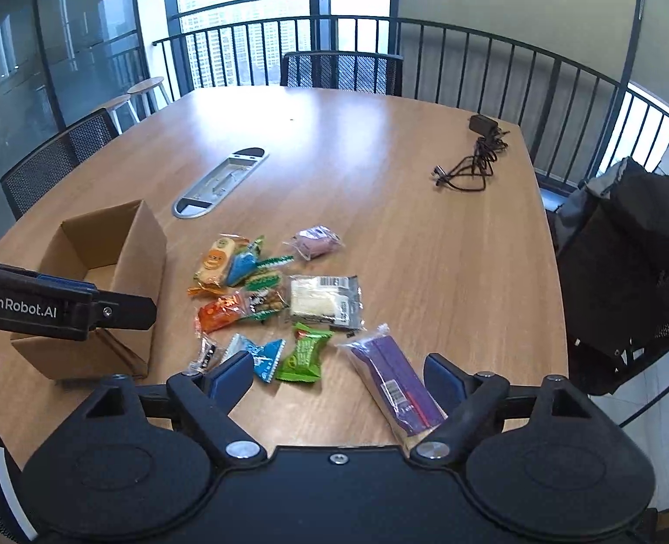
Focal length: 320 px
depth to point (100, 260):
398mm
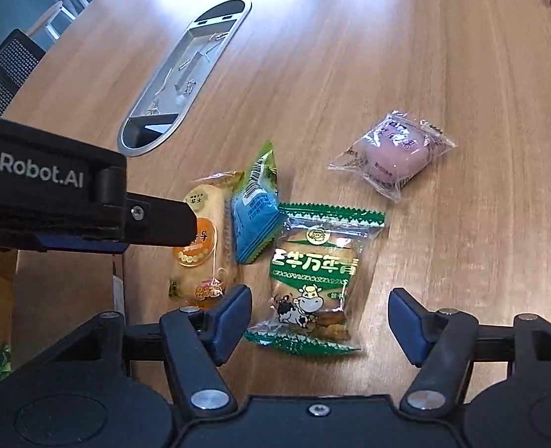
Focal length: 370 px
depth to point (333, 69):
285mm
